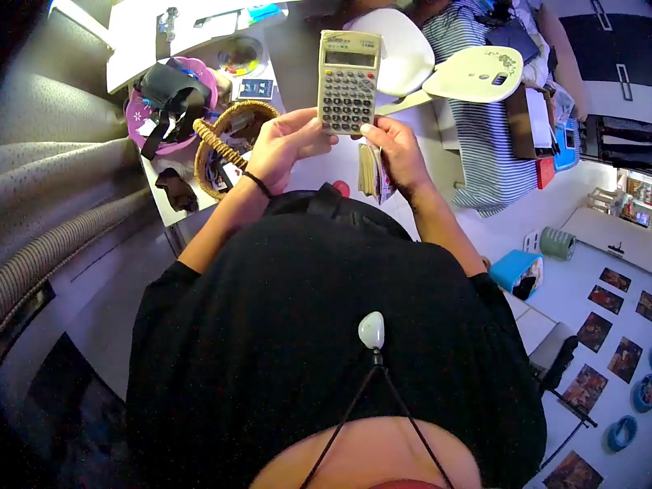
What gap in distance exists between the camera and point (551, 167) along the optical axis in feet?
3.69

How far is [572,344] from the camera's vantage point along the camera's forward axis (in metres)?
0.90

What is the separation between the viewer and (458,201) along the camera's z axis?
1.34 m

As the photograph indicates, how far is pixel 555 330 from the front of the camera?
0.96 meters

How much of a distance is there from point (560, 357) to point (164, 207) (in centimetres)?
204.4

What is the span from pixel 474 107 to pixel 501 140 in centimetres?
22.6

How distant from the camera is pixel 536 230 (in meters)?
1.84

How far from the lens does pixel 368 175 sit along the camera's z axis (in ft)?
0.90

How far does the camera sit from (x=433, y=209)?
28.9 centimetres

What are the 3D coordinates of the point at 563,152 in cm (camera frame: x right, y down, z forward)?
(171.3, -69.7, 111.0)

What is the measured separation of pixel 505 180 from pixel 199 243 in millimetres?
1439

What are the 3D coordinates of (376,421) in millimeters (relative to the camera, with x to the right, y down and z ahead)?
(32, 122, 138)

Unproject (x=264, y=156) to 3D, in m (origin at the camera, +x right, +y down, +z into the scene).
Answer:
(-0.071, -0.100, 0.268)

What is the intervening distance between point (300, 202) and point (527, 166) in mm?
1530

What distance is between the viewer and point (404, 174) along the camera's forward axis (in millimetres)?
278

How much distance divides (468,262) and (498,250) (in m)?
2.04

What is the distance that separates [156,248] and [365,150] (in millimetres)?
1121

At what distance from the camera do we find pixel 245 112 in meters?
0.54
